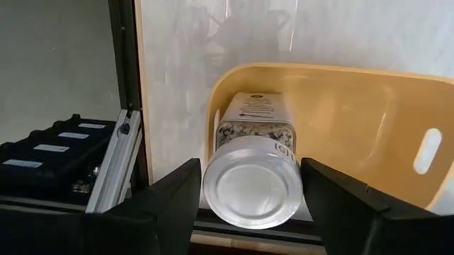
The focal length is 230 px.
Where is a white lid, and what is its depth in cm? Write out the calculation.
Position in the image: (252, 185)
Opposite edges: (252, 136), (252, 228)
Apparent span = 228 - 136 = 92 px
True span: about 4.5 cm
Distance = focal length * true span / apparent span = 230 * 4.5 / 92 = 11.2 cm
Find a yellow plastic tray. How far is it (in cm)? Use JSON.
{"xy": [366, 112], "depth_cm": 19.3}
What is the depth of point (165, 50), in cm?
19.6
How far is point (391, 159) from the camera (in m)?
0.187
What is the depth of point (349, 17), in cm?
17.1
